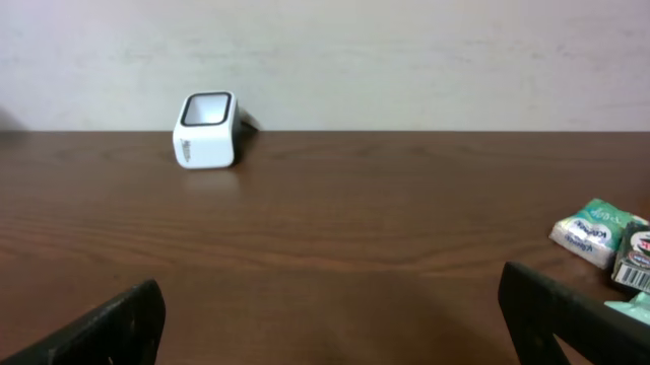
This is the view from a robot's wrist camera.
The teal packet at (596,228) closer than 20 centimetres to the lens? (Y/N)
N
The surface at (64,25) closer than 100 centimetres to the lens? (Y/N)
Y
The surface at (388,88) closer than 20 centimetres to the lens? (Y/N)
N
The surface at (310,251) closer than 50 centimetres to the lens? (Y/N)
Y
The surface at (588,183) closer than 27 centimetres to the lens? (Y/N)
N
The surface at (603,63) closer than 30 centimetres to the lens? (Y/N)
N
